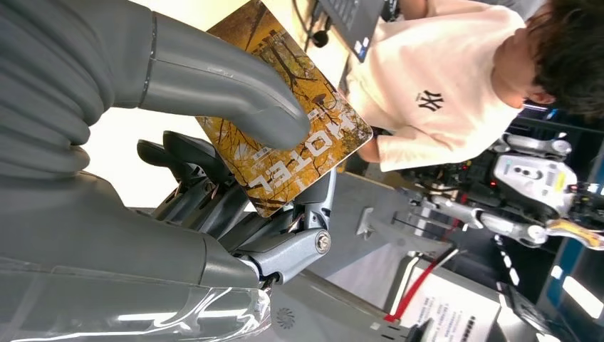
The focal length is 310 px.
The surface at (508, 187) and the surface at (437, 196) sit about 39.2 centimeters from each other.
The surface at (396, 95) and the surface at (337, 321) sit about 94.3 centimeters from each other.
The surface at (438, 42) and the surface at (461, 149) sit about 30.1 centimeters from each other.
